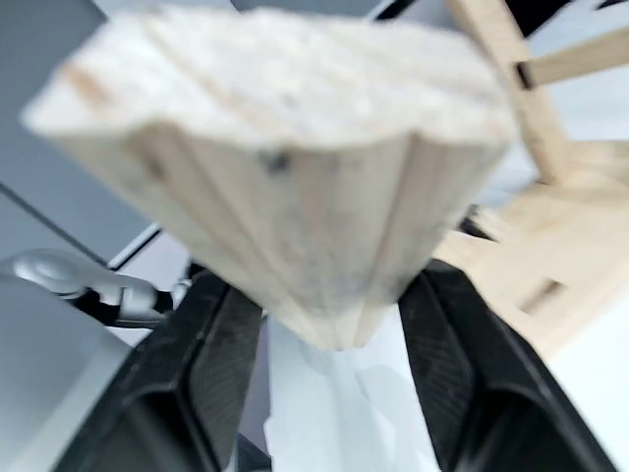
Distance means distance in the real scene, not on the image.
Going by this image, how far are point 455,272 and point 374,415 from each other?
25.6 centimetres

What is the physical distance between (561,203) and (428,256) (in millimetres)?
301

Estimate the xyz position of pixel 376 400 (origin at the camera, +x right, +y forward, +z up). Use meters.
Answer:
(0.057, 0.288, -0.145)

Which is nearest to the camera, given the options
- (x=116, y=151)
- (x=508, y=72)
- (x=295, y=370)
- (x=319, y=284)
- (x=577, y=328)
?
(x=116, y=151)

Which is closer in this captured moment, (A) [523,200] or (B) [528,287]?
(B) [528,287]

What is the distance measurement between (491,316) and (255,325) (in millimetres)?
57

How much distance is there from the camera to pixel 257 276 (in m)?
0.063

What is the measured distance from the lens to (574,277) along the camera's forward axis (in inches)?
8.96

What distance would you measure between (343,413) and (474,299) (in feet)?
0.929

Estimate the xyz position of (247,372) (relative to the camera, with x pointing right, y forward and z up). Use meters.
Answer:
(-0.018, 0.077, -0.031)

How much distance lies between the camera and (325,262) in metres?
0.058

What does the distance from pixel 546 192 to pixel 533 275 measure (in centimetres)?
11.0

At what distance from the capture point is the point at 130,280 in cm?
39.3

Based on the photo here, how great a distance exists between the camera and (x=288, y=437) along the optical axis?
1.077ft

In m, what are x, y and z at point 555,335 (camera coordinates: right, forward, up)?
(0.167, 0.209, -0.060)

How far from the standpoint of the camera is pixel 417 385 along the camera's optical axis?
0.078 m

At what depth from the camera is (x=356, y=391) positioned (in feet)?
1.018

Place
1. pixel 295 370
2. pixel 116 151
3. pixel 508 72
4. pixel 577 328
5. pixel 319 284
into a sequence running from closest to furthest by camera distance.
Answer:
pixel 116 151 < pixel 319 284 < pixel 577 328 < pixel 508 72 < pixel 295 370

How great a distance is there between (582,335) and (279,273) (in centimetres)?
23.5

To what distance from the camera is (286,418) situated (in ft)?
1.144

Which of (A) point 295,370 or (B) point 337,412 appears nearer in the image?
(B) point 337,412

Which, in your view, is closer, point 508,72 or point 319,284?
point 319,284

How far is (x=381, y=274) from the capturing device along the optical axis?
0.066m
